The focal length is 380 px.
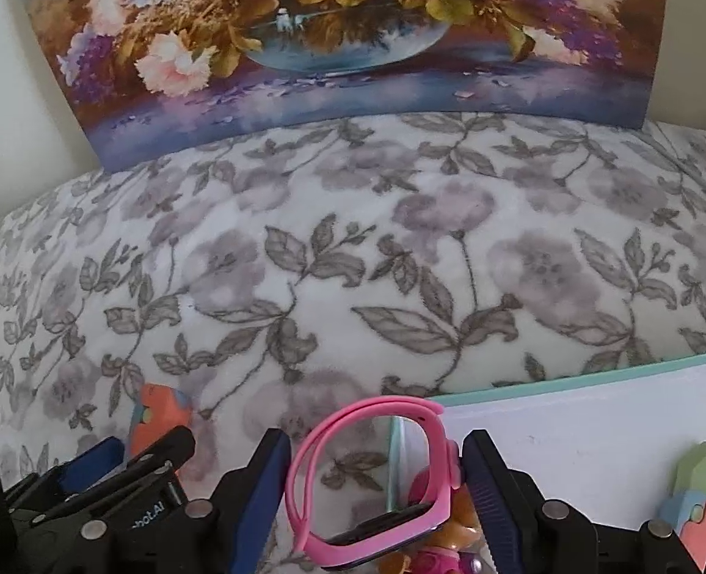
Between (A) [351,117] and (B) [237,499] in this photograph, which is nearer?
(B) [237,499]

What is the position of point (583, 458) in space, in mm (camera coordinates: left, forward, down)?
(-119, 151, 84)

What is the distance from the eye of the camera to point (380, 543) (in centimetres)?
9.4

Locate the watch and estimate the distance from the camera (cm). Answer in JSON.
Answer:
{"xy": [375, 482], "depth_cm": 17.0}

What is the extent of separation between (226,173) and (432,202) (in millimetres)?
182

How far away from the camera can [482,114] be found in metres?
0.30

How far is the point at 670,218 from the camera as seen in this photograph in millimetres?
217

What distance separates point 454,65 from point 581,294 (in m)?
0.21

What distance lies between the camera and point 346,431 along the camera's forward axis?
18.6 centimetres

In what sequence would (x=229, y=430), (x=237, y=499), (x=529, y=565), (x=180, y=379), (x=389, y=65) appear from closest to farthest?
(x=529, y=565) < (x=237, y=499) < (x=229, y=430) < (x=180, y=379) < (x=389, y=65)

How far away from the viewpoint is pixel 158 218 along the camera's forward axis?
30.6 cm

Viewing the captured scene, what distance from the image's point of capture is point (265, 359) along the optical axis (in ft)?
0.70

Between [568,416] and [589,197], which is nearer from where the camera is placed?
[568,416]

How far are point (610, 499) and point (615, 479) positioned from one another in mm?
11

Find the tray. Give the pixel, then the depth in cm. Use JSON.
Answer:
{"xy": [598, 377], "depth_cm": 15.2}

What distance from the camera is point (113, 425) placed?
21.1cm

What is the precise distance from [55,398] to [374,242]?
0.29 metres

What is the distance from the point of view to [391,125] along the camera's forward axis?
0.31m

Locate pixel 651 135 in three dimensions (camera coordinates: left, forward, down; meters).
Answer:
(-0.296, 0.270, -0.168)
